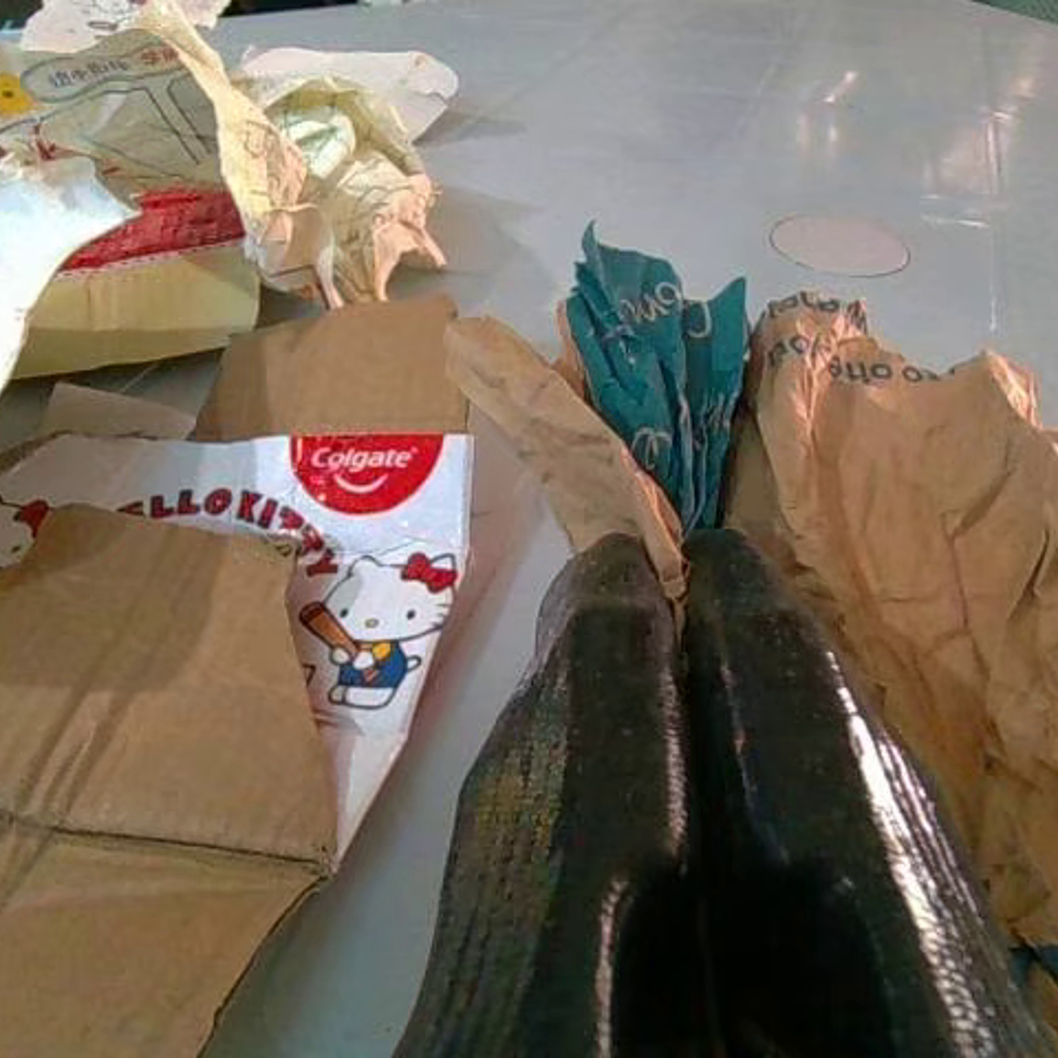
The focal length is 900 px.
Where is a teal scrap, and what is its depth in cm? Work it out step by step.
Location: (655, 342)
Endpoints: (583, 367), (740, 394)
Apparent span = √((740 − 583)² + (394 − 367)²) = 159 px
Physical span ≈ 2.1 cm
Depth = focal length × physical span / apparent span = 900 × 2.1 / 159 = 11.9 cm
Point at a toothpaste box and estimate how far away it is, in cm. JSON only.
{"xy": [353, 532], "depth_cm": 16.9}
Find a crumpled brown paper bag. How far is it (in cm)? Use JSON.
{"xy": [937, 532], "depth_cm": 10.7}
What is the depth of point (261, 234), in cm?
21.3
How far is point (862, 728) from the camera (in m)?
0.063
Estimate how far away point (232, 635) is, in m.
0.150
